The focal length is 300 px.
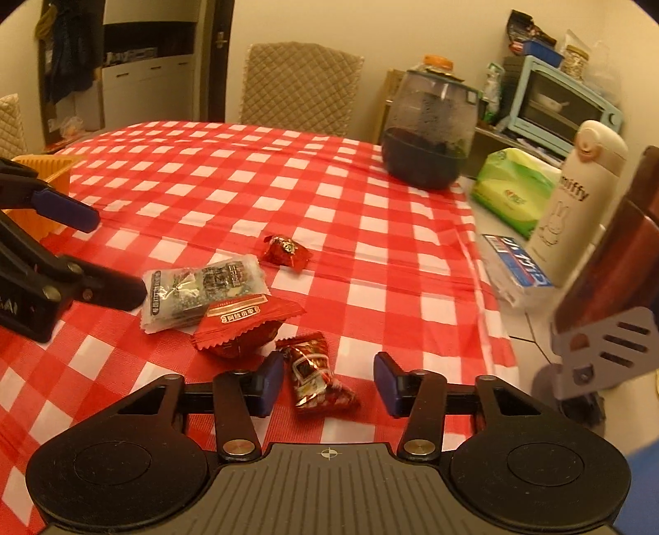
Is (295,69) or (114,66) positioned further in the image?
(114,66)

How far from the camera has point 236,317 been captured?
0.14 metres

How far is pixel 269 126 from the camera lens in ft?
3.47

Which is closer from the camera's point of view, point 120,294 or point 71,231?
point 120,294

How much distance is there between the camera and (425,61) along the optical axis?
888 mm

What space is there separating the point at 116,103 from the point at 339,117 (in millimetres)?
1979

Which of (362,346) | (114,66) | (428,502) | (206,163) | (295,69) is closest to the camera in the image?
(428,502)

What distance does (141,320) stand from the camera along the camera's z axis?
16.7cm

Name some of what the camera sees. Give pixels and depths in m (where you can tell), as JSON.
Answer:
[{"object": "dark red wrapped candy", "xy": [315, 375], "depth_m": 0.150}, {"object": "blue-white packet", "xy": [515, 268], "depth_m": 0.243}, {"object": "orange basket", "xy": [60, 176]}, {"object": "small red candy", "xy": [286, 251], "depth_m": 0.232}, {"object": "clear silver-printed packet", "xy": [198, 290]}, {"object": "red packet", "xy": [243, 325], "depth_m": 0.136}]

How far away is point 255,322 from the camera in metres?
0.14

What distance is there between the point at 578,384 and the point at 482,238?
178mm

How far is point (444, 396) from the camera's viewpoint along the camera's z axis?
0.262 feet

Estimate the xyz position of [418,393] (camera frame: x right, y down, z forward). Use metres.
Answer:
(0.026, 0.032, 0.083)

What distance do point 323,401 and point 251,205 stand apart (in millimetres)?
224

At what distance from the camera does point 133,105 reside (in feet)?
6.04

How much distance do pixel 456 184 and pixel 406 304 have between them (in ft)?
1.00

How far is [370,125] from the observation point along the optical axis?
1182mm

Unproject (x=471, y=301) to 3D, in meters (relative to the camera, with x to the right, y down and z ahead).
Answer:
(0.117, 0.014, 0.232)
